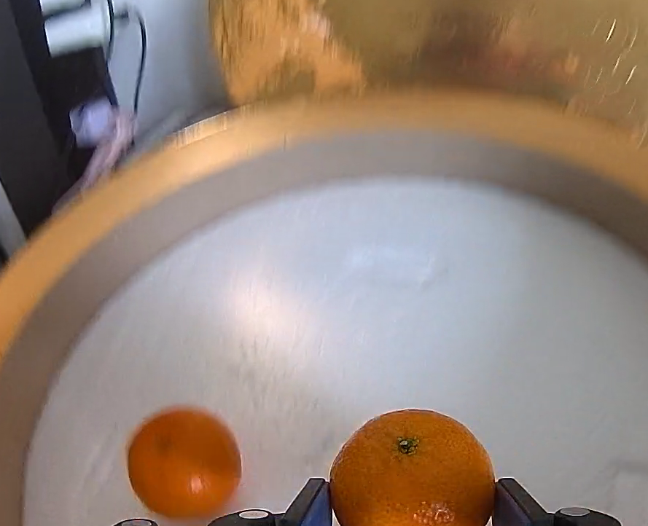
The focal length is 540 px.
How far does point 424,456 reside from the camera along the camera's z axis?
0.12 meters

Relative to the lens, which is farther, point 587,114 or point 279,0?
point 279,0

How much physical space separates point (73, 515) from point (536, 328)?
0.23 meters

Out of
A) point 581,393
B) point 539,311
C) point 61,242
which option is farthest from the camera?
point 61,242

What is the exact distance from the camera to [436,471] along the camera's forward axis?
121 mm

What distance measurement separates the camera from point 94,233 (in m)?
0.30

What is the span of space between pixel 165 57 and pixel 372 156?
0.32 metres

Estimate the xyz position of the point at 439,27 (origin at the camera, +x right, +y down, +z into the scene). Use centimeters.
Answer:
(6.9, -15.8, 33.0)

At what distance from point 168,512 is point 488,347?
156 mm

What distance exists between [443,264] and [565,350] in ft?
0.28

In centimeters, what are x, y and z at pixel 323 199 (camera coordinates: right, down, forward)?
(-0.1, -4.2, 35.4)

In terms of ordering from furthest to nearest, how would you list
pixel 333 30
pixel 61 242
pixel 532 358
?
pixel 333 30 → pixel 61 242 → pixel 532 358

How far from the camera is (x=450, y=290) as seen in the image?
0.27m

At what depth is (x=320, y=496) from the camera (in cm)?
12.0

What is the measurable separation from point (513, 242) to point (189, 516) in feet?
0.72

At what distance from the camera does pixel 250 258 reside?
32.0 cm

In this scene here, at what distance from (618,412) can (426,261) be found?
131 millimetres

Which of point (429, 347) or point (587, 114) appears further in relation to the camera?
point (587, 114)

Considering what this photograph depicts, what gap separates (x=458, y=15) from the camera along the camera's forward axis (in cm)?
32.3

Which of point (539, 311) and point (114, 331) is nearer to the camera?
point (539, 311)

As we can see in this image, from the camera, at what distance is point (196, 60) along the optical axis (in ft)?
1.77

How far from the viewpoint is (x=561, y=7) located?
0.30 metres

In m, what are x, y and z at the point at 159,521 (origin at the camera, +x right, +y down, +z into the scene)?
(-0.071, 0.101, 0.197)
